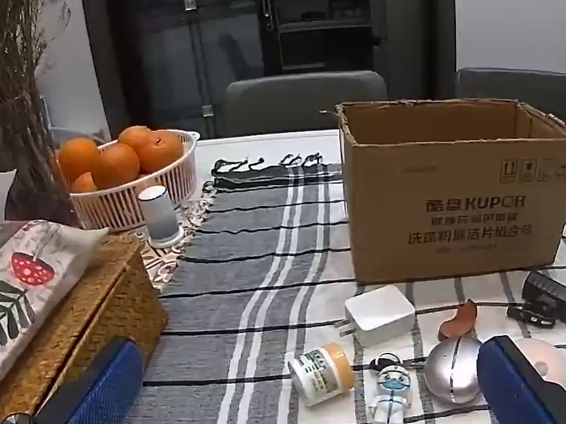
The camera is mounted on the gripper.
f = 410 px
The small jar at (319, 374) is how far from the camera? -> Roughly 28.0 cm.
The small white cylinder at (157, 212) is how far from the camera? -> Roughly 49.0 cm.
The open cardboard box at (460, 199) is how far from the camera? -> Roughly 35.3 cm.
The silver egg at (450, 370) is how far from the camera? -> Roughly 27.8 cm.
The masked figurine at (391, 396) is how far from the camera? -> Roughly 27.5 cm.
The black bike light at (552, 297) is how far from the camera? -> Roughly 32.9 cm.
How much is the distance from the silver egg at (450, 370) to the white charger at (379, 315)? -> Roughly 8.5 cm.
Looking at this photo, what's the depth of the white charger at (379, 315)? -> Roughly 34.4 cm.
